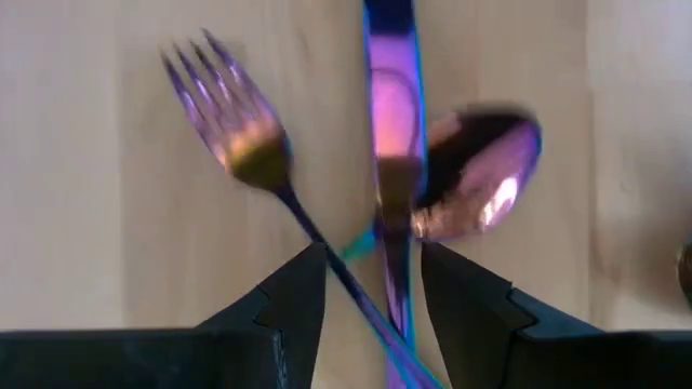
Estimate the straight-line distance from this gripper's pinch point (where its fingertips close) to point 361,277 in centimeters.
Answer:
3.2

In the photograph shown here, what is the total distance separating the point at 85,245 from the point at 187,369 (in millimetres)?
129

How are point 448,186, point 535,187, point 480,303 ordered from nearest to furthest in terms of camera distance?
point 480,303, point 448,186, point 535,187

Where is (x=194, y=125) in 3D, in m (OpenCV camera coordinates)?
(-0.058, -0.027, 0.131)

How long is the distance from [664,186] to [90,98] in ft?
0.77

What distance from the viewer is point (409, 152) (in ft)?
0.40

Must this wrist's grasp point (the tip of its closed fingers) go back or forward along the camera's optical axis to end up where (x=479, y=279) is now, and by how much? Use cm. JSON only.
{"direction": "back", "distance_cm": 3.1}

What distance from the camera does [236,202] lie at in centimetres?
13.6

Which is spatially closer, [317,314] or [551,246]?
[317,314]

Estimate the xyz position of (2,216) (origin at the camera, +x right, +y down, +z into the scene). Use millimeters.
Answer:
(-131, 7, 132)

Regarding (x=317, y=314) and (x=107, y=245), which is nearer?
(x=317, y=314)

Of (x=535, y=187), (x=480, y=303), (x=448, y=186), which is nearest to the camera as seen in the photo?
(x=480, y=303)

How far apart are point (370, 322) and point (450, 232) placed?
4.6 centimetres

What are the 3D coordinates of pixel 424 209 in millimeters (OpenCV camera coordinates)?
(27, 4, 124)

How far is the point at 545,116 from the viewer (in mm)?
142

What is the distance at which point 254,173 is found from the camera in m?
0.12

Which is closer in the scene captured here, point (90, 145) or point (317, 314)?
point (317, 314)

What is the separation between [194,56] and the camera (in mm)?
134

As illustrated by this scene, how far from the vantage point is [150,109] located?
0.13 meters

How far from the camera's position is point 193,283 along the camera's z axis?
0.444 feet

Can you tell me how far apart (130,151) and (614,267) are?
201mm

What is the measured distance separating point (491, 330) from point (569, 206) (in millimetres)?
99

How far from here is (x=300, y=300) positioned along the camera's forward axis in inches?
2.67

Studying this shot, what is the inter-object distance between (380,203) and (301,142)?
40mm

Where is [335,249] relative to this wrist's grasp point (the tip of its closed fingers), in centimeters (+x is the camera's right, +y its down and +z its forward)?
(-1.5, 0.1, 2.9)

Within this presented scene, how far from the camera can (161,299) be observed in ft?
0.44

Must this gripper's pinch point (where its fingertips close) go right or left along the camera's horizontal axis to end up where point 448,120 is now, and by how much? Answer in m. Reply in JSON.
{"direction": "right", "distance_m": 0.025}
